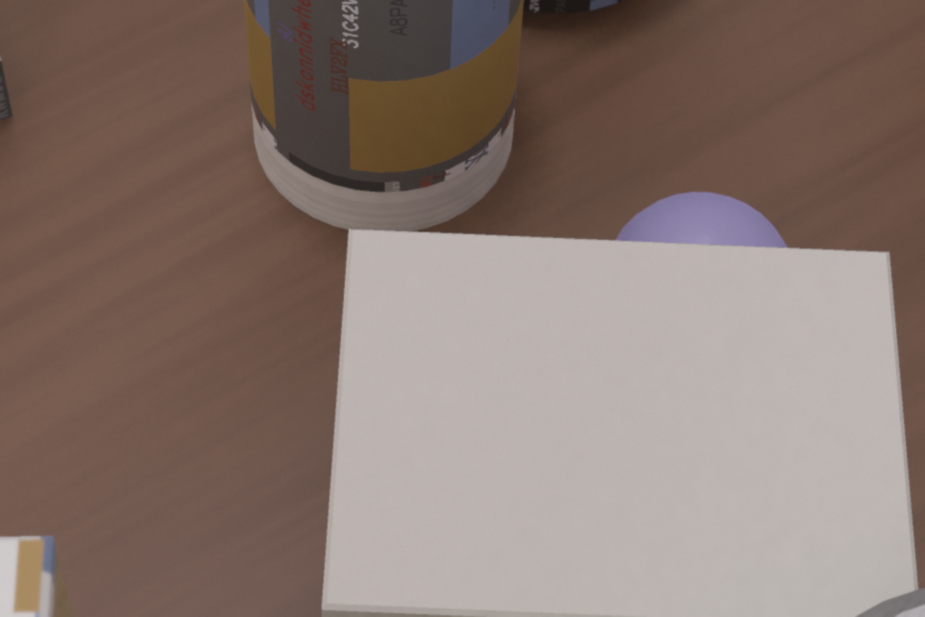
The camera is separated from the surface at (332, 149) by 48 cm.
In camera coordinates, the surface at (747, 529) has a depth of 39 cm.
The surface at (362, 313) and the surface at (716, 202) sit about 9 cm from each other.
The surface at (716, 202) sits 46 cm from the camera.
The surface at (144, 168) lies at a distance from the surface at (748, 206) of about 13 cm.
